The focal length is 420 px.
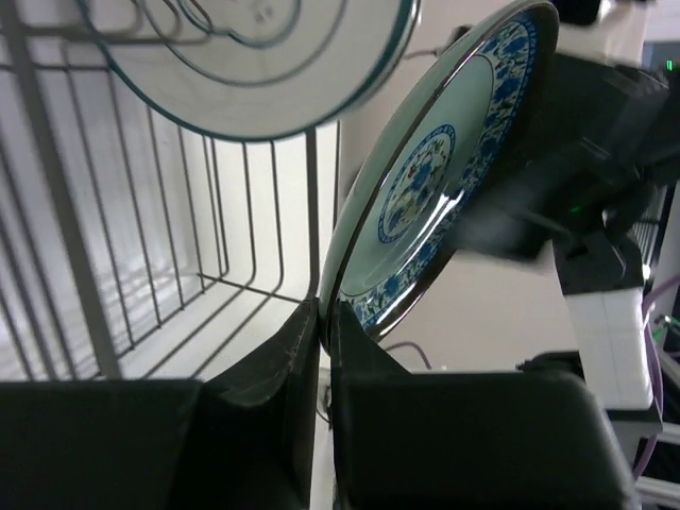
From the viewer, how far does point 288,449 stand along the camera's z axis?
0.222ft

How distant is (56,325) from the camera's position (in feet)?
0.879

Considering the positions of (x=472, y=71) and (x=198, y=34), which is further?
(x=198, y=34)

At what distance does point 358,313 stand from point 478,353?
82.9 cm

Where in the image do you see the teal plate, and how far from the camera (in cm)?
[441,180], 16.3 cm

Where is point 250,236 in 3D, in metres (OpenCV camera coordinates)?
(-0.114, -0.023, 0.507)

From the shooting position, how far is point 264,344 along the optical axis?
0.098m

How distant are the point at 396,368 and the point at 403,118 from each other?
59 millimetres

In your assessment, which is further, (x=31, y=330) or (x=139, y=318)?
(x=139, y=318)

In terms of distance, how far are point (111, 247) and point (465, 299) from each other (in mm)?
748

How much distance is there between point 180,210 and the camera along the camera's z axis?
375 mm

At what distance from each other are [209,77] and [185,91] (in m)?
0.021

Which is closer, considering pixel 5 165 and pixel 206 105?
pixel 5 165

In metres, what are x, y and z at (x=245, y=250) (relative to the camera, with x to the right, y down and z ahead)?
(-0.118, -0.006, 0.499)

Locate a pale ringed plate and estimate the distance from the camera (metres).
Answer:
(249, 64), 0.282 metres

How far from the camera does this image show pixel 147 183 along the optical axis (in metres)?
0.331

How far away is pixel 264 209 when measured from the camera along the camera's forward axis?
0.533 metres

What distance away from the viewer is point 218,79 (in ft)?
0.943

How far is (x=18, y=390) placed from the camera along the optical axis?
3.3 centimetres
